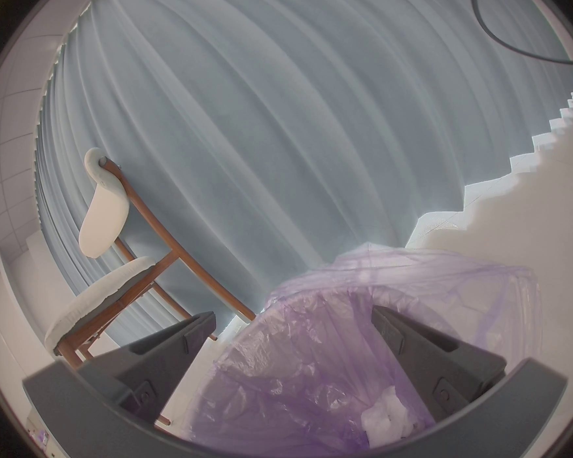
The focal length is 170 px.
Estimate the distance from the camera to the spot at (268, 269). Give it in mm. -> 509 mm
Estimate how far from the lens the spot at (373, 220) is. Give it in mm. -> 389 mm
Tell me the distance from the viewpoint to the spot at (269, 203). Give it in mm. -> 395 mm
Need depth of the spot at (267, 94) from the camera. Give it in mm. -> 337 mm
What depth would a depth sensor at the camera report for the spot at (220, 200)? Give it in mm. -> 458 mm
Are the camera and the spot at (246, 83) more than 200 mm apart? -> Yes
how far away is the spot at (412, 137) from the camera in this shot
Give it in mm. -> 320 mm
